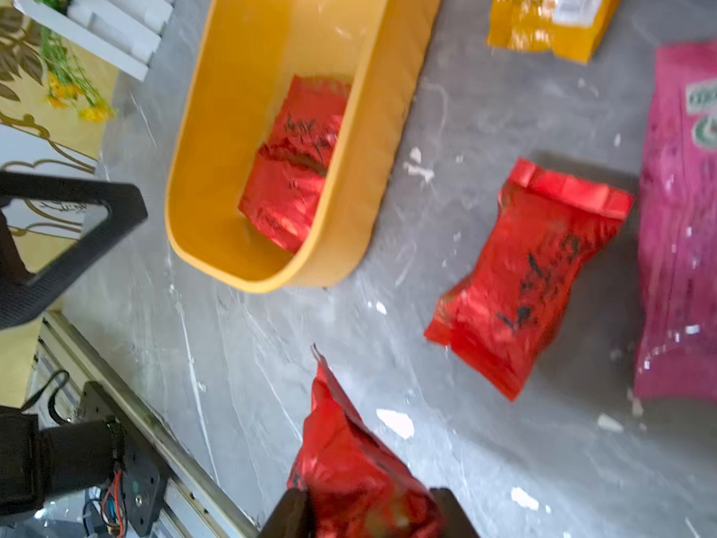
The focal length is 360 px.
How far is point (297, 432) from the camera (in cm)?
26.7
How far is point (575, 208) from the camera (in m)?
0.162
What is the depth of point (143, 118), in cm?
46.0
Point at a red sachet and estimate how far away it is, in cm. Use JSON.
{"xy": [562, 215], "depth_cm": 16.2}
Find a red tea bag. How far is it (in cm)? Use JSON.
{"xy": [284, 188], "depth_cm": 25.9}
